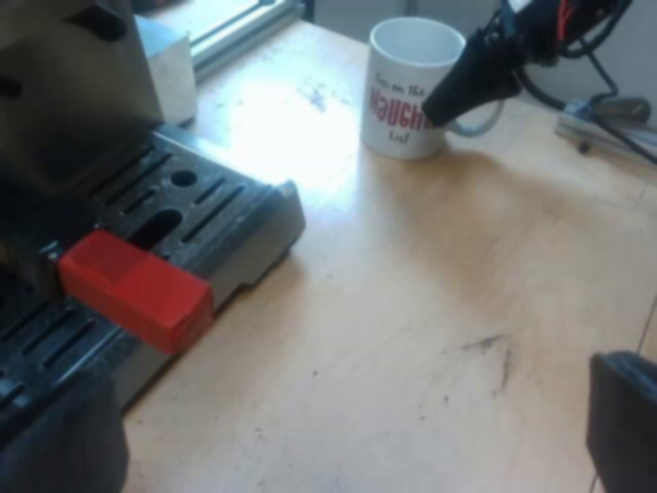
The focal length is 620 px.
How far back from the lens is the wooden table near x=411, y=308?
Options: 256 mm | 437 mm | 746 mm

437 mm

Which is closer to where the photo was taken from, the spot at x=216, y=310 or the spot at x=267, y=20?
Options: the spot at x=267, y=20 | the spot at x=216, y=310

the spot at x=216, y=310

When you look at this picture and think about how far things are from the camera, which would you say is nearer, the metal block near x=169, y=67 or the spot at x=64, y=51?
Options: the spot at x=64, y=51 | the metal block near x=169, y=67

the spot at x=64, y=51

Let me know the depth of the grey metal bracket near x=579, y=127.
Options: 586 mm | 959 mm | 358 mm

586 mm

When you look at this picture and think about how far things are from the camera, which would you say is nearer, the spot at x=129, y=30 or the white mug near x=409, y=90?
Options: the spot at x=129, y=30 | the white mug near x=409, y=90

the spot at x=129, y=30

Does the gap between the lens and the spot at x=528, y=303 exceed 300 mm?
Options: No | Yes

Yes

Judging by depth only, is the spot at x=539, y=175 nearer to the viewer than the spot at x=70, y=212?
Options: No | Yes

No

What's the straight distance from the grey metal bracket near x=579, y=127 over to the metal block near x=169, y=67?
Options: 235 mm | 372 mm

372 mm

